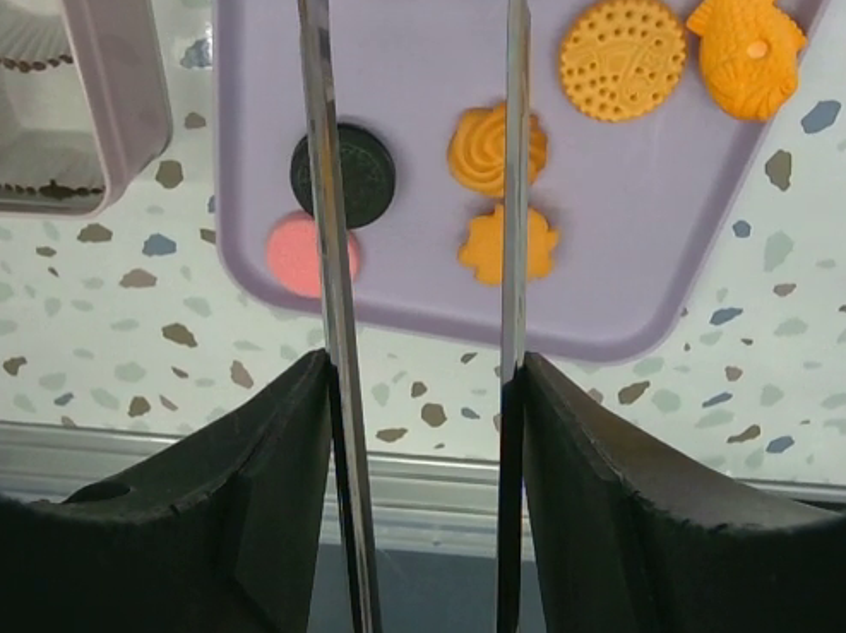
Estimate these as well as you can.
Query: Which way does the purple tray at (636, 192) travel if it's shoved inward, toward the photo's middle, left or right?
Result: Left.
Query: For a viewer looking at a mirror reflection of this photo, which item sits on the right-hand side, the black cookie at (367, 158) or the orange cookie at (625, 53)?
Result: The black cookie.
Query: If the orange cookie at (625, 53) were knocked straight sideways toward the farther of the photo's left and right edges, which edge would it head for, right or left?
Result: Left.
Query: Suppose the photo fades out column by column, beginning on the left. Is the purple tray at (636, 192) gone before the middle of the picture?
Result: No.
